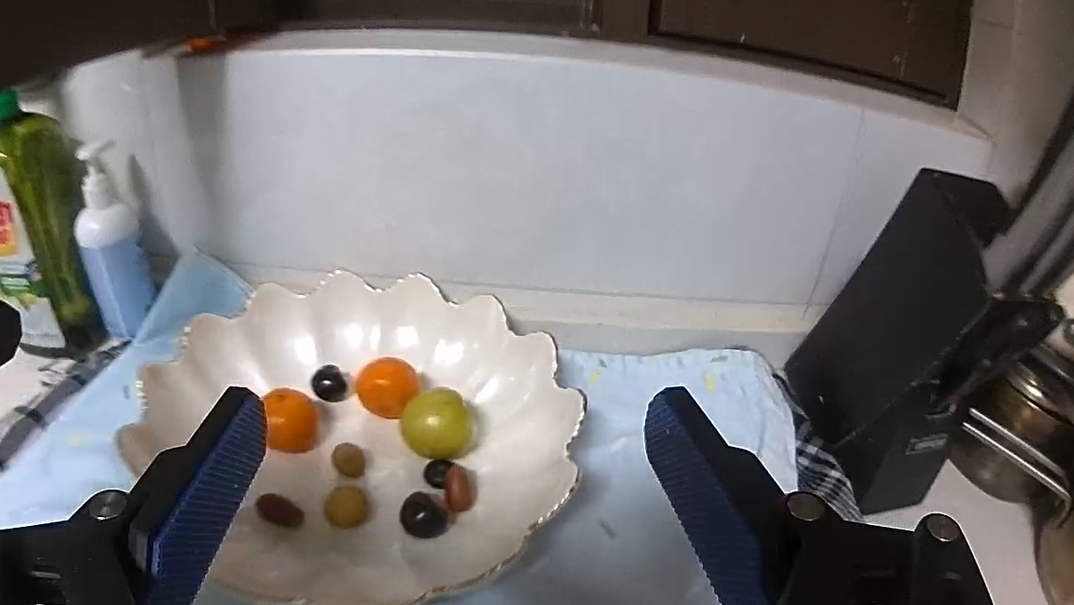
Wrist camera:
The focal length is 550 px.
1. Is the green fruit near <436, 425> too wide for fingers limited to a 8.3 cm opening? Reply YES or NO.
NO
2. Which horizontal direction does the knife block near <914, 332> take toward the green fruit near <436, 425> in this image, right or left?
left
3. To get the green fruit near <436, 425> onto the knife block near <914, 332>, is the required image direction down or up?
up
